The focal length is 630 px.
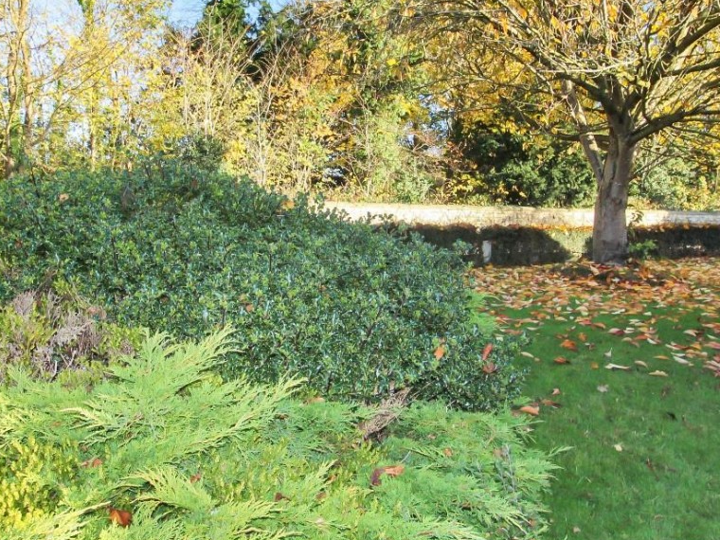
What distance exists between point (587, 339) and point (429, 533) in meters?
5.61

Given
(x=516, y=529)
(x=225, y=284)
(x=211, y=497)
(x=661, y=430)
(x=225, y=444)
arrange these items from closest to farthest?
(x=211, y=497) < (x=225, y=444) < (x=516, y=529) < (x=225, y=284) < (x=661, y=430)

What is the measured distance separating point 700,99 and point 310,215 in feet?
22.8

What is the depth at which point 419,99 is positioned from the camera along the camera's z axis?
16.4 m

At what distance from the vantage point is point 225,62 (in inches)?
510

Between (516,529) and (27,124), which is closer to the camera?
(516,529)

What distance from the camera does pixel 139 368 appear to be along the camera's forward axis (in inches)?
87.2

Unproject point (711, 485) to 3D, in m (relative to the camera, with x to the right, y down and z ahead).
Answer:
(2.00, 1.23, 3.98)

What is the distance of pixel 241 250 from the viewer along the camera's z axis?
373 centimetres

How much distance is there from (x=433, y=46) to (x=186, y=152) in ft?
18.8

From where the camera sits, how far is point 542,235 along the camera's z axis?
44.5ft

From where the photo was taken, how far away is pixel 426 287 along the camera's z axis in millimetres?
3897

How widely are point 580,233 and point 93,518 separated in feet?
46.2

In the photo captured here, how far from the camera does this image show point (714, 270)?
1180 cm

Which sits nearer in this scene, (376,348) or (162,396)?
(162,396)

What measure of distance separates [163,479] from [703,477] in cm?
356

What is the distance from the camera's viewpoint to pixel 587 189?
17710 millimetres

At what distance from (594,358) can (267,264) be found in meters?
3.81

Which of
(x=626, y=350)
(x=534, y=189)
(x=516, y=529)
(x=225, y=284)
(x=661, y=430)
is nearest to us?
(x=516, y=529)

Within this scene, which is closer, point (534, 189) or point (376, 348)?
point (376, 348)

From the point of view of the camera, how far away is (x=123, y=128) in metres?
10.3

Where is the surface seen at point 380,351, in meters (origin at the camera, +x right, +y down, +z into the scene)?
(0.09, 0.44, 3.52)

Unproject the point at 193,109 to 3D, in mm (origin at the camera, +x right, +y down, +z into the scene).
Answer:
(-3290, -3156, 11847)
